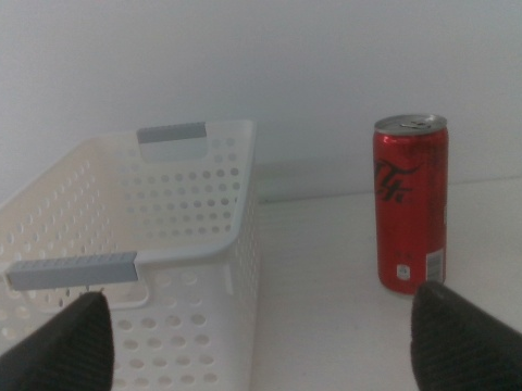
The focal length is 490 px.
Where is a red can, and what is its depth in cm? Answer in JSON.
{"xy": [410, 139], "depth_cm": 36.3}
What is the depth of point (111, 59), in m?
0.57
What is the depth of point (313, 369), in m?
0.37
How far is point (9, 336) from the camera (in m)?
0.30
